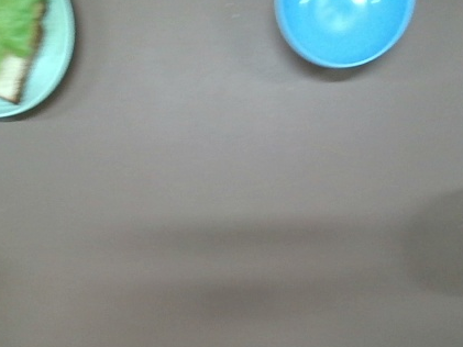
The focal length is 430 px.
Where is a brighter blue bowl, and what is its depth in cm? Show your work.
Position in the image: (344, 4)
Endpoints: (275, 9), (414, 9)
Size in pixels = 414 - 275 = 139 px
Actual size ≈ 13.8 cm
Distance from the camera = focal length · actual size / size in pixels = 430 · 13.8 / 139 = 42.7 cm
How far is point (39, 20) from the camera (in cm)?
47.6
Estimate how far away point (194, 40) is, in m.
0.481
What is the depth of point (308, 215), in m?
0.509
